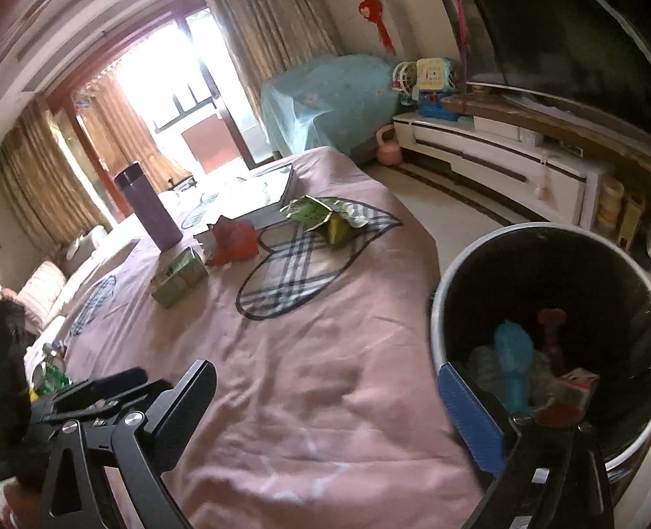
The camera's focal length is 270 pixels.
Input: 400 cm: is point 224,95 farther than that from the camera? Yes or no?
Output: No
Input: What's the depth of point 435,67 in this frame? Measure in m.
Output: Approx. 0.988 m
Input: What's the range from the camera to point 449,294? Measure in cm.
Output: Approx. 16.7 cm
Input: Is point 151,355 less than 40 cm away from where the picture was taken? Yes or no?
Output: Yes
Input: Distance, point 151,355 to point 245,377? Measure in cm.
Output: Approx. 15.7 cm
